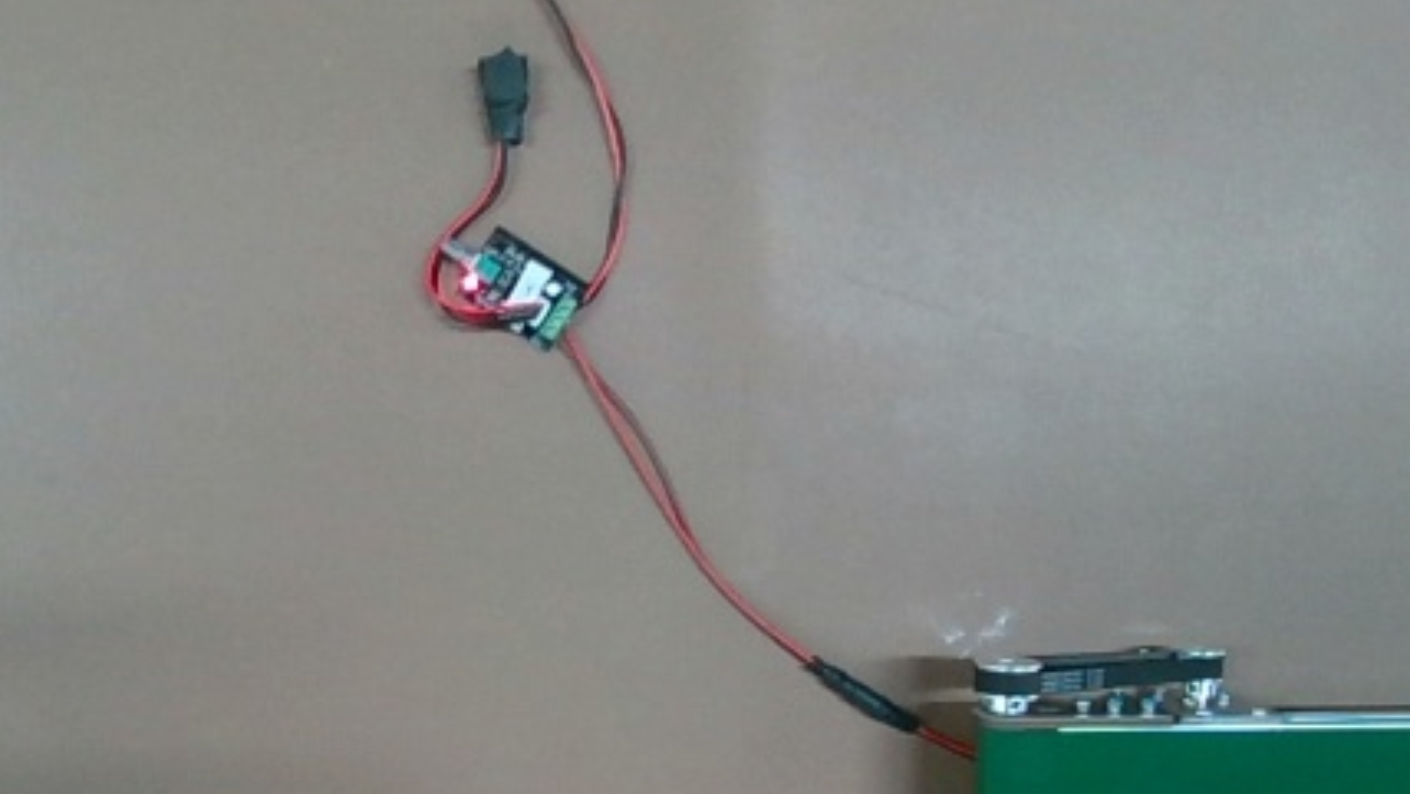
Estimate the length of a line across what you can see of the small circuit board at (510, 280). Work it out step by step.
True size ≈ 4.9 cm
Opposite edges: (475, 257), (568, 319)
Size in the image = sqrt((568 - 475)^2 + (319 - 257)^2) = 112 px
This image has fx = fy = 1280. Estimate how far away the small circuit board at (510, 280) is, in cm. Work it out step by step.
Distance = focal length * true size / size in the image = 1280 * 4.9 / 112 = 56.0 cm
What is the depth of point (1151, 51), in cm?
57.0
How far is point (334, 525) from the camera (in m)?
0.58
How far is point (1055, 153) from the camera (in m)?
0.57
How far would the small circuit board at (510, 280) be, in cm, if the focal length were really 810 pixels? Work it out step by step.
Distance = focal length * true size / size in the image = 810 * 4.9 / 112 = 35.4 cm
